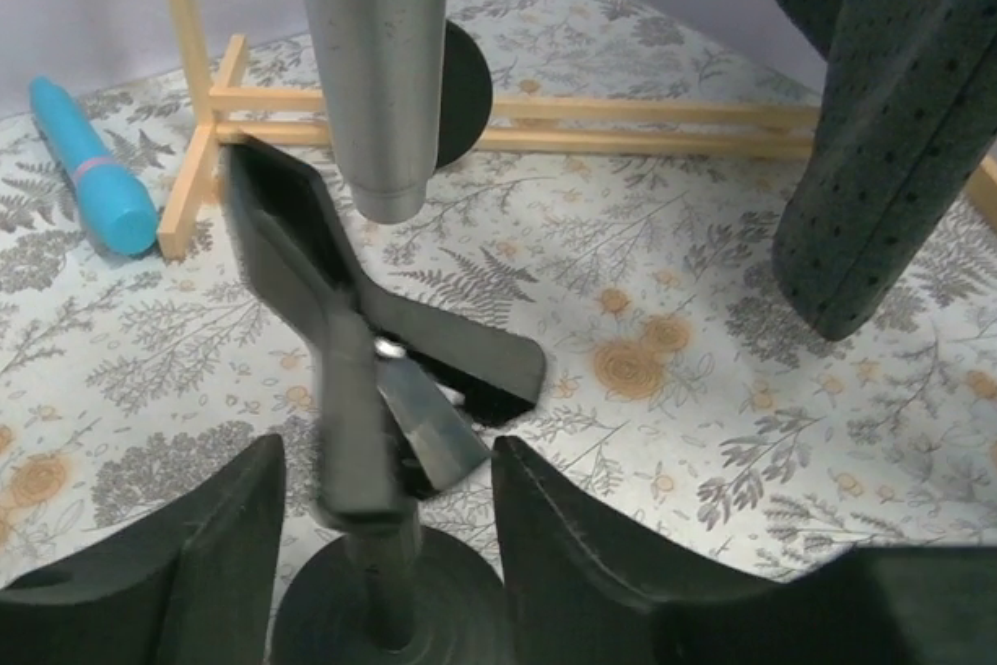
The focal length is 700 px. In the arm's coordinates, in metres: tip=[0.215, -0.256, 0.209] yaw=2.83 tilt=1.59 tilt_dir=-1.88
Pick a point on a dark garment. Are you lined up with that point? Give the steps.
Dark garment: at (934, 30)
Where the gripper would land if lowered vertically: (393, 441)
Error right in the image ≈ 0.226 m
Error up in the image ≈ 0.211 m
Image right, in the arm's axes = (cos(yaw), sin(yaw)) = (cos(2.83), sin(2.83)) = (-0.952, 0.307)
Image up, in the arm's axes = (-sin(yaw), cos(yaw)) = (-0.307, -0.952)
Move = error right × image right + error up × image up = 0.226 × (-0.952, 0.307) + 0.211 × (-0.307, -0.952) = (-0.280, -0.131) m
Target = tip + move = (0.215, -0.256) + (-0.280, -0.131) = (-0.065, -0.387) m
Length of the move = √((-0.280)² + (-0.131)²) = 0.309 m
Lined up (within 0.02 m)? 0.309 ≥ 0.02, so no
